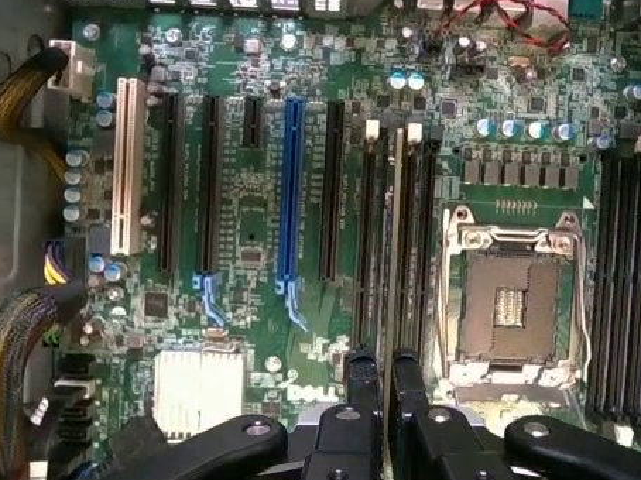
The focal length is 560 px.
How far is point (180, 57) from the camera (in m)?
0.282
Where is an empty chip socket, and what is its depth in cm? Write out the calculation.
Position in the image: (506, 308)
Endpoints: (505, 363), (513, 256)
Span in pixels = √((513 − 505)² + (363 − 256)²) = 107 px
Actual span ≈ 5.6 cm
Distance from the camera = focal length × actual span ÷ span in pixels = 560 × 5.6 ÷ 107 = 29.3 cm
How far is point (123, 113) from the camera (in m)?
0.267
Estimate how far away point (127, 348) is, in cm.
28.6
